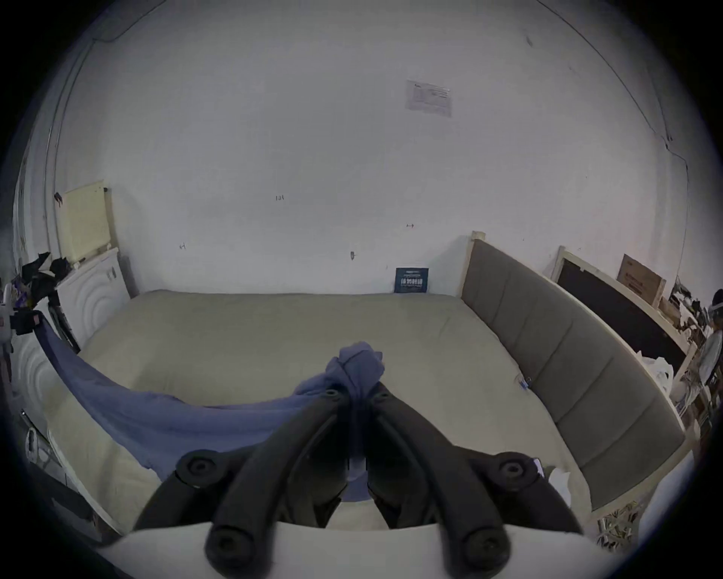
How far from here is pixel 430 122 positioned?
738 mm

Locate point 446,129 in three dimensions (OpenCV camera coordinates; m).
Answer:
(0.392, -0.735, 0.754)

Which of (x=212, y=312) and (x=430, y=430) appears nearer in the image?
(x=430, y=430)

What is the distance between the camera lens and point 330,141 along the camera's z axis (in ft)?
2.522

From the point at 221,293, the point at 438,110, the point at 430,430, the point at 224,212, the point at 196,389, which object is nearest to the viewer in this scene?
the point at 430,430

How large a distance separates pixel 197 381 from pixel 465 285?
117.7 cm

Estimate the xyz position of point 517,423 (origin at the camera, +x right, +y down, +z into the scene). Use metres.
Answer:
(0.410, 0.349, 0.391)

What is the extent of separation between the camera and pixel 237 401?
18.53 inches

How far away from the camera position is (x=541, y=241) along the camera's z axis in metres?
1.021

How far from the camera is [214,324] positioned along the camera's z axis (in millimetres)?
766

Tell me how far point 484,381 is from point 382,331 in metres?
0.398

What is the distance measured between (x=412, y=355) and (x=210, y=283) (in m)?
1.114

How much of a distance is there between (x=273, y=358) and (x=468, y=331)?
70.4 centimetres

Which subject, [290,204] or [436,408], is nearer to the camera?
[436,408]

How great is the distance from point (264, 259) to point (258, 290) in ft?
0.608

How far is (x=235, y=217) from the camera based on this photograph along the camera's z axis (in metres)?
0.885

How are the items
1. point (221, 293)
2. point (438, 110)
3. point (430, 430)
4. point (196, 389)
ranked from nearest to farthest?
point (430, 430), point (196, 389), point (438, 110), point (221, 293)

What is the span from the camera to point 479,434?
1.295 feet

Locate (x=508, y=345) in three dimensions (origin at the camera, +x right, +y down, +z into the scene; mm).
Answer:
(514, 194, 622)

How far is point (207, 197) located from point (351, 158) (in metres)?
0.731

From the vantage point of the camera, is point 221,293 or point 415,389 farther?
point 221,293

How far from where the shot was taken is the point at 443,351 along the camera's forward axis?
0.672 metres

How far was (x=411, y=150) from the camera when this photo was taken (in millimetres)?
804
